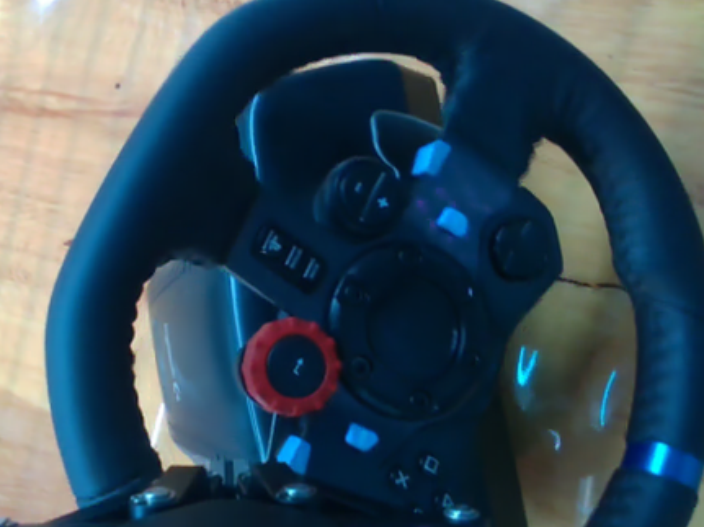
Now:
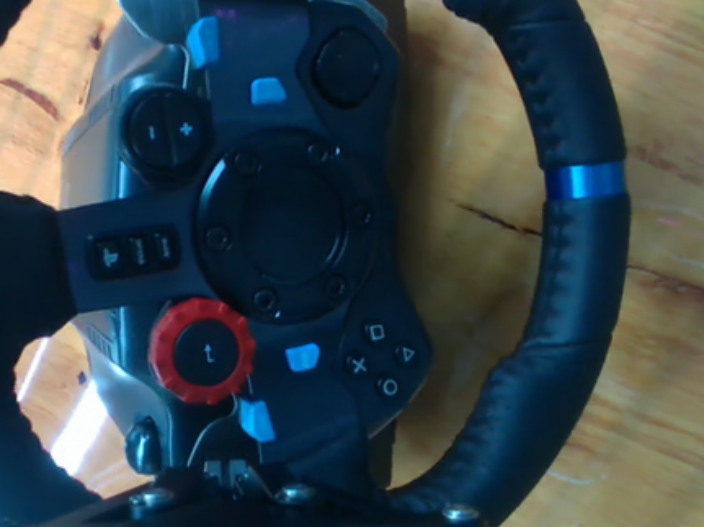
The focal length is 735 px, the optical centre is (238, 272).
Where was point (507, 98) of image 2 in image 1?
[550, 171]
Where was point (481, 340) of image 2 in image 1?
[583, 395]
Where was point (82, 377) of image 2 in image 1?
hidden
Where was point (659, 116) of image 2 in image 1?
[696, 162]
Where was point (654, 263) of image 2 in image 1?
out of view
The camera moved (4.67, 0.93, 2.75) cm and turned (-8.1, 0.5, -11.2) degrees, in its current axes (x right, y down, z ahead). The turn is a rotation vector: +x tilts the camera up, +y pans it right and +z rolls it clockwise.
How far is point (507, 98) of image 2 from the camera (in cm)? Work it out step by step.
In image 1: (550, 171)
Lens distortion: small
Corrected for the turn = (550, 171) rotated by (8.1, -0.5, 11.2) degrees = (574, 128)
Disparity in x = 574 - 507 = 67 px
Pixels from centre = 574 - 238 = 336 px
Depth = (focal length * move right - pixels from centre * move ahead) / disparity = (735 * 4.67 - 336 * 2.75) / 67 = (3432.45 - 924) / 67 = 2508.45 / 67 = 37.4 cm
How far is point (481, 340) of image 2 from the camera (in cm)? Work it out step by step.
In image 1: (583, 395)
Lens distortion: small
Corrected for the turn = (583, 395) rotated by (8.1, -0.5, 11.2) degrees = (549, 353)
Disparity in x = 549 - 481 = 68 px
Pixels from centre = 549 - 238 = 311 px
Depth = (focal length * move right - pixels from centre * move ahead) / disparity = (735 * 4.67 - 311 * 2.75) / 68 = (3432.45 - 855.25) / 68 = 2577.2 / 68 = 37.9 cm
